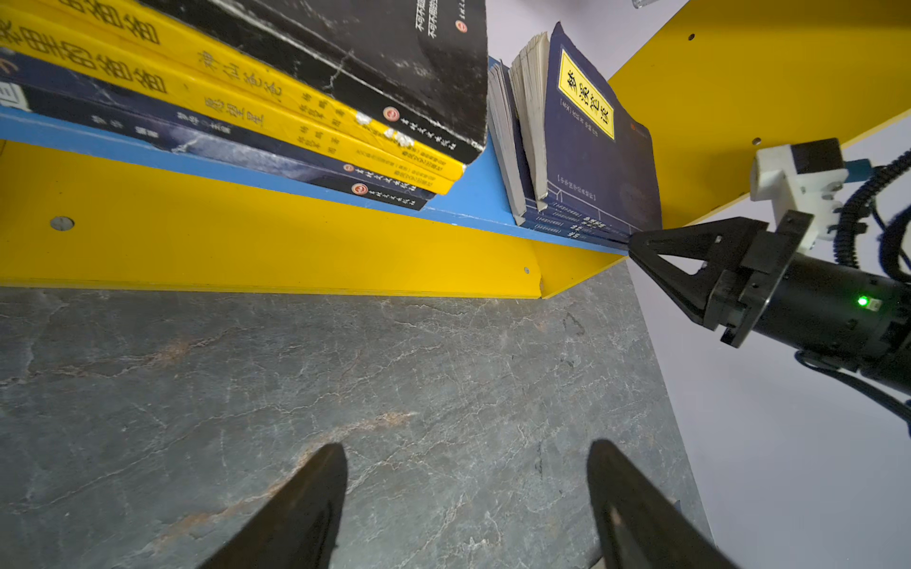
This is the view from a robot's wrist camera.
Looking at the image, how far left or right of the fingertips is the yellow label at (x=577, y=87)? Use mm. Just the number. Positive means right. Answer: 94
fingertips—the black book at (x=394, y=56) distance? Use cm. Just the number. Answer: 14.0
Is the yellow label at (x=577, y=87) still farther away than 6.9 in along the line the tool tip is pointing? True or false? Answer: true
